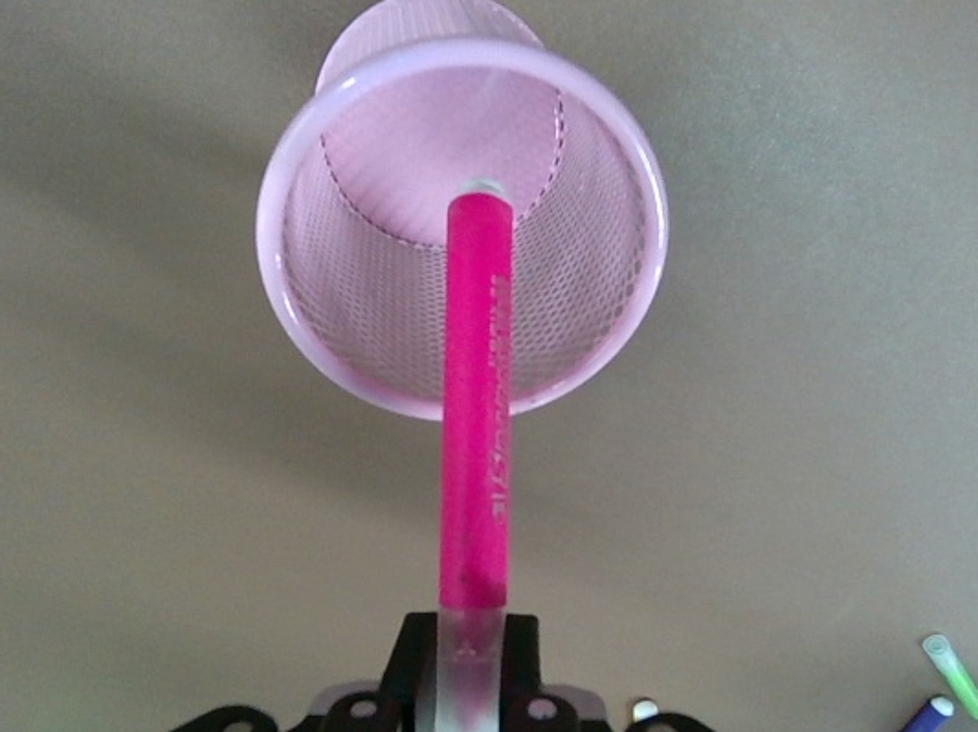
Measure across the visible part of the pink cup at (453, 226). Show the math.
True span ≈ 8.8 cm
Opposite edges: (333, 378), (578, 70)
Span in pixels = √((578 - 333)² + (378 - 70)²) = 394 px
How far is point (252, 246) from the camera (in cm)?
24.4
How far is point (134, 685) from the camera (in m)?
0.390
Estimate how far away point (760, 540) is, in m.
0.388
